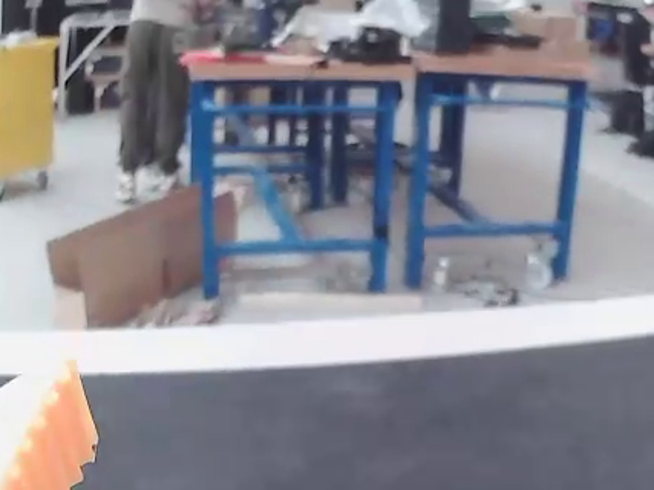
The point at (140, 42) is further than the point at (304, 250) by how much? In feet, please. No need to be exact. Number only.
4

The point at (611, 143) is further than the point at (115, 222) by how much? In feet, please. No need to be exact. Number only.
12

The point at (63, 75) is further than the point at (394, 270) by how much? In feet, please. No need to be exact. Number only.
12

